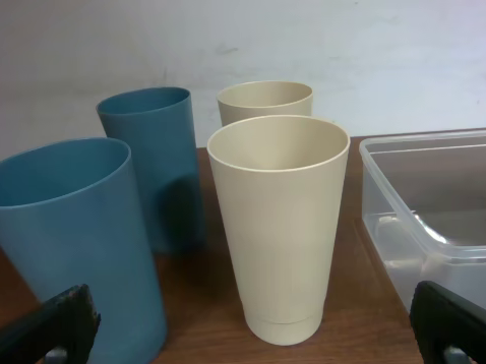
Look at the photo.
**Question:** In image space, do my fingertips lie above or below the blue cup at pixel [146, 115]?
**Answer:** below

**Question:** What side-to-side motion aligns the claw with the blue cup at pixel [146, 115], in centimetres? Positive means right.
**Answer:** -9.4

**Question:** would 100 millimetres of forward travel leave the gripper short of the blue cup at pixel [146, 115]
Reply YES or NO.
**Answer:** YES

